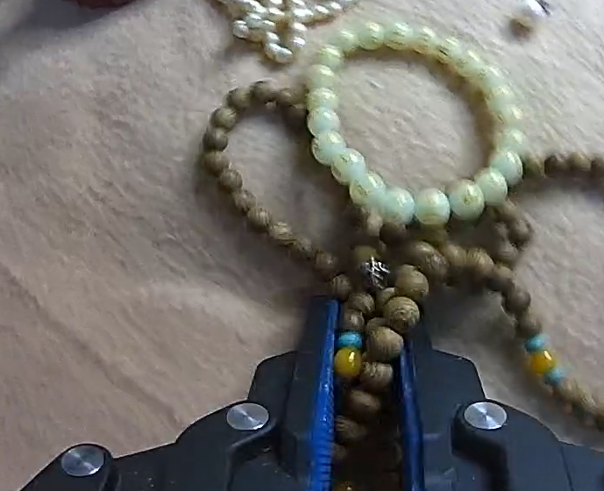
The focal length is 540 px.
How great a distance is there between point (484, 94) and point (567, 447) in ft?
0.319

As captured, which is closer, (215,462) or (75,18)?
(215,462)

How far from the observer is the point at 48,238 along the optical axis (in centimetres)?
14.7

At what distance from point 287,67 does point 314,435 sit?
106 millimetres

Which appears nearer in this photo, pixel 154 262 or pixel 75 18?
pixel 154 262

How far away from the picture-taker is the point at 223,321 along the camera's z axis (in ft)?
0.433

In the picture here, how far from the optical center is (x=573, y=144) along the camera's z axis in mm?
130

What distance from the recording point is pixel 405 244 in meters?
0.124

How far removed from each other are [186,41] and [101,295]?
3.19 inches

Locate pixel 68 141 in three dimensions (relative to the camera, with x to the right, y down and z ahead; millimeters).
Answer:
(-73, -30, 155)

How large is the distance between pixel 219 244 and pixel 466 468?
8.5cm

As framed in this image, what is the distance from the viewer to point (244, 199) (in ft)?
0.450

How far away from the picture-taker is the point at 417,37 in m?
0.144

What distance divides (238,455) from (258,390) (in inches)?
0.70

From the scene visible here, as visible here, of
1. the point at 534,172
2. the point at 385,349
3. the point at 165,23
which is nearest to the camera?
the point at 385,349

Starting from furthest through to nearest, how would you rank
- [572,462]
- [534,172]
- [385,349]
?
[534,172] → [385,349] → [572,462]

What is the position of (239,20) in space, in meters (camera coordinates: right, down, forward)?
(-0.021, -0.069, 0.157)

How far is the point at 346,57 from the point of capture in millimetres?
147

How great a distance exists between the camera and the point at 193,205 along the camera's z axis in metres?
0.142

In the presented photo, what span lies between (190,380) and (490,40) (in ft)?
0.408

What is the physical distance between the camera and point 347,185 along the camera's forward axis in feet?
0.433

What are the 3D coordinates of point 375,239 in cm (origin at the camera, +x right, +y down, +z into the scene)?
(1.7, -0.1, 12.5)

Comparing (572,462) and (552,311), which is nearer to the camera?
(572,462)
